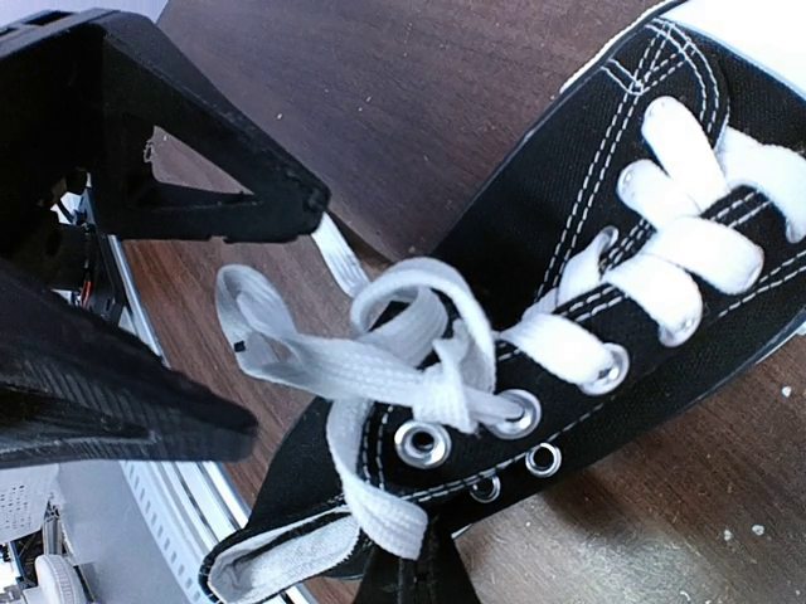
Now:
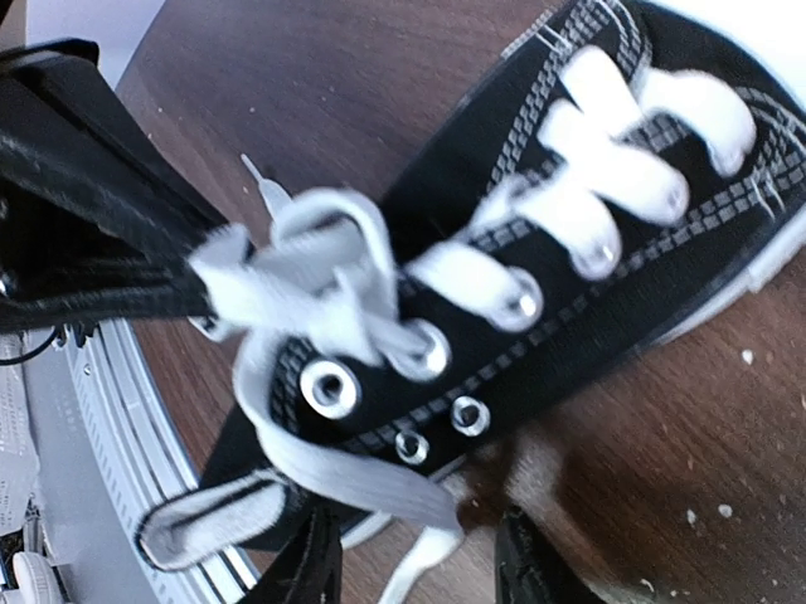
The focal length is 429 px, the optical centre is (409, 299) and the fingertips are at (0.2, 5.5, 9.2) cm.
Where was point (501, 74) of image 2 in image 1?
[569, 110]
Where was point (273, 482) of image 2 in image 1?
[340, 516]
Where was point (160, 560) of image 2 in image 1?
[227, 598]
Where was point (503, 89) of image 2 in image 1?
[572, 128]
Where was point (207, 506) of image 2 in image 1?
[270, 542]
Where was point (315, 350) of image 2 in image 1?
[412, 417]
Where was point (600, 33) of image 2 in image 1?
[675, 78]
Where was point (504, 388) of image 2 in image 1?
[578, 435]
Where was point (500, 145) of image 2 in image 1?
[574, 191]
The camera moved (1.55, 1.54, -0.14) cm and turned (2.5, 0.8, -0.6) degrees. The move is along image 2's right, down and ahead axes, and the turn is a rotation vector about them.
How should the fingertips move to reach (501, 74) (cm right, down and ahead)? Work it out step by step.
Same point in image 1: (569, 110)
Lens distortion: too large to triangulate
Estimated depth: about 9.9 cm
Right of the camera: about 2.4 cm
Down from the camera: about -5.9 cm
Offset = (right, down, depth) - fingertips = (2.4, -5.9, 9.9) - (0.2, 5.5, 9.2) = (2.2, -11.4, 0.7) cm
Between the fingers? no
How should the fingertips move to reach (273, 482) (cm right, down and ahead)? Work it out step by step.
Same point in image 1: (340, 516)
Lens distortion: too large to triangulate
Estimated depth: about 10.3 cm
Right of the camera: about -3.6 cm
Down from the camera: about 4.9 cm
Offset = (right, down, depth) - fingertips = (-3.6, 4.9, 10.3) - (0.2, 5.5, 9.2) = (-3.8, -0.6, 1.1) cm
Between the fingers? maybe
